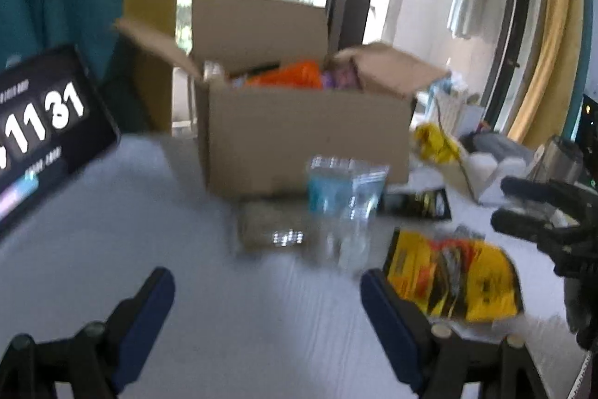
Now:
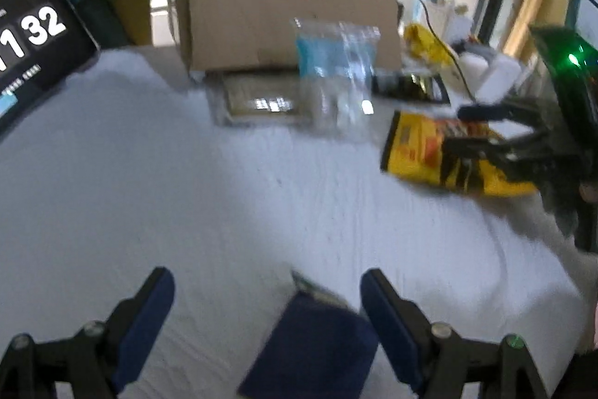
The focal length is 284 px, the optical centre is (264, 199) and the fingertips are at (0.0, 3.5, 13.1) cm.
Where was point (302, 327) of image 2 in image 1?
out of view
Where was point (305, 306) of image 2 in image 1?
out of view
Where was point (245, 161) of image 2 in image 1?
[253, 296]
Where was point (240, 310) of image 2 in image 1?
out of view
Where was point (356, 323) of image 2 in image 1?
out of view
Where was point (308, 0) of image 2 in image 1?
[323, 122]
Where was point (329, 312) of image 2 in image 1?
out of view
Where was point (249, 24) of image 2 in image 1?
[265, 151]
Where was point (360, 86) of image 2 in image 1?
[363, 227]
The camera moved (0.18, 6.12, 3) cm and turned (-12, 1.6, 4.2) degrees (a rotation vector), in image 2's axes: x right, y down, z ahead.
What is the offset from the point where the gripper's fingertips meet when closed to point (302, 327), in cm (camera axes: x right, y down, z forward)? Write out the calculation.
Match in image 1: out of view, so can't triangulate
Depth by eye: about 12.0 cm
Right of the camera: about 1.7 cm
Down from the camera: about 5.9 cm
From the fingertips = (right, down, depth) - fingertips = (1.7, 5.9, 12.0) - (0.0, 3.5, 13.1) = (1.7, 2.4, -1.1) cm
Between the fingers? no
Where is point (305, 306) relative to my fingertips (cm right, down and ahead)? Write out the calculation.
Match in image 1: out of view, so can't triangulate
Depth by eye: about 12.7 cm
Right of the camera: about 1.9 cm
Down from the camera: about 5.1 cm
From the fingertips = (right, down, depth) - fingertips = (1.9, 5.1, 12.7) - (0.0, 3.5, 13.1) = (1.9, 1.6, -0.4) cm
Between the fingers? maybe
